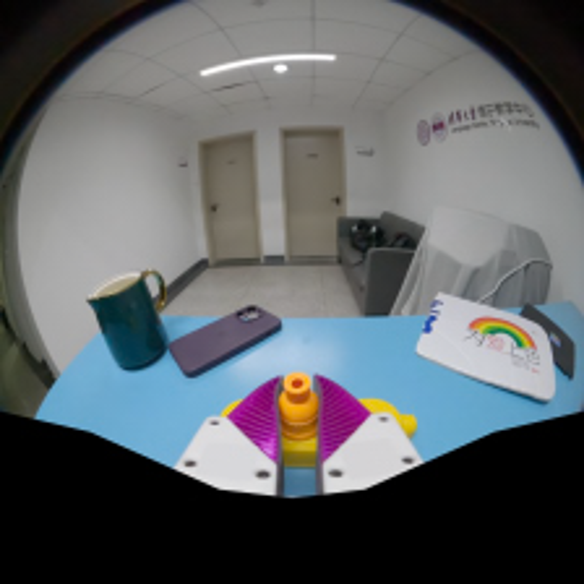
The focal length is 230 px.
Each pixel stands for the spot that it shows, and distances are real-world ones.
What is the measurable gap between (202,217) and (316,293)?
2207mm

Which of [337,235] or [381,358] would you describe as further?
[337,235]

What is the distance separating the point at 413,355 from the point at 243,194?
11.464 ft

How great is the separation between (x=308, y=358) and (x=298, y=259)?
10.763 feet

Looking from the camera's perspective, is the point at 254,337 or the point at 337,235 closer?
the point at 254,337

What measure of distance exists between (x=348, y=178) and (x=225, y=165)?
6.177 ft

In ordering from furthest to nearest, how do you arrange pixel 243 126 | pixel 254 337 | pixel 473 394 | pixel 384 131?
pixel 243 126, pixel 384 131, pixel 254 337, pixel 473 394

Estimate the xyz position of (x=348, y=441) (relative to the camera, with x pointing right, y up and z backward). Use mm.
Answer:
(22, -59, -73)

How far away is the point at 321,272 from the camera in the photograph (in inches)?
120.09

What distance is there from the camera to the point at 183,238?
3.009m

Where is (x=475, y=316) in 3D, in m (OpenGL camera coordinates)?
(0.332, -0.046, -0.309)

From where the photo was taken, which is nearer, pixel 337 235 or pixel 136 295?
pixel 136 295

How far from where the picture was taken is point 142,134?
63.16 inches

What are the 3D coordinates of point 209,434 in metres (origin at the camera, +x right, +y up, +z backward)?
(-0.035, -0.061, -0.078)

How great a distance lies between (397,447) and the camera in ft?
0.210

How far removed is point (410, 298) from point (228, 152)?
332.6 centimetres

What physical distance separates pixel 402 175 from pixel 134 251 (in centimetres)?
319.2

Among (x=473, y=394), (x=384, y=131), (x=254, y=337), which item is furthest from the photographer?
(x=384, y=131)

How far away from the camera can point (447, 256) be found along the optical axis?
2.255ft

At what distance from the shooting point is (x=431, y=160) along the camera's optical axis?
5.262 feet

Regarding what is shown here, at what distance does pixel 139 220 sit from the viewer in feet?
6.392

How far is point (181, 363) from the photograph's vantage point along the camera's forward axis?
251mm

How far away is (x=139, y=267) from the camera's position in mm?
2007
